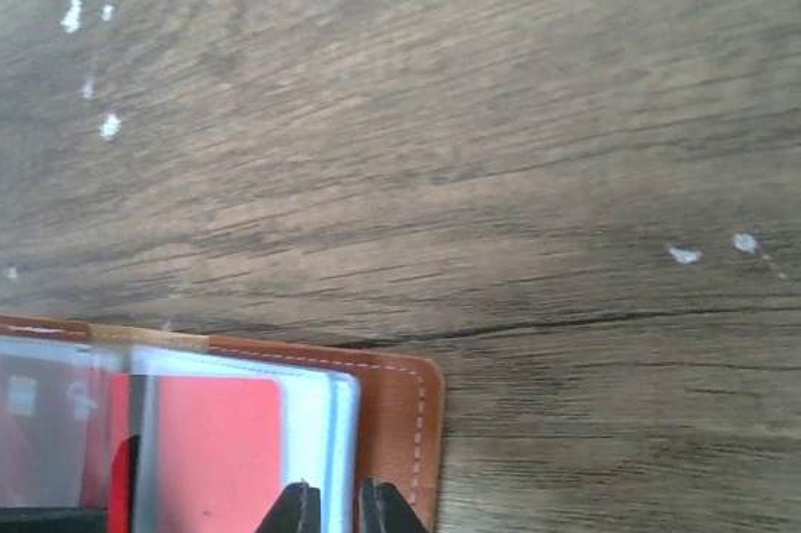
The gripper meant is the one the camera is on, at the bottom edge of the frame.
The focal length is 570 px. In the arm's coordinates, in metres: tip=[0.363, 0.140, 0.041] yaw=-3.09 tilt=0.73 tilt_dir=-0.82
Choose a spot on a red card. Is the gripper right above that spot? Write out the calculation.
Red card: at (220, 486)
Where the gripper would land: (402, 489)
Gap right in the picture: about -0.040 m
Gap up in the picture: about -0.002 m
Picture right, in the arm's axes = (cos(yaw), sin(yaw)) = (cos(-3.09), sin(-3.09)) = (-0.999, -0.052)
Picture up, in the arm's axes = (-sin(yaw), cos(yaw)) = (0.052, -0.999)
Move = gap right * picture right + gap up * picture up = -0.040 * (-0.999, -0.052) + (-0.002) * (0.052, -0.999) = (0.040, 0.004) m
Target = tip + move = (0.363, 0.140) + (0.040, 0.004) = (0.403, 0.144) m
Length of the move = sqrt(0.040^2 + 0.004^2) = 0.040 m
Lined up (within 0.02 m)? 0.040 >= 0.02, so no
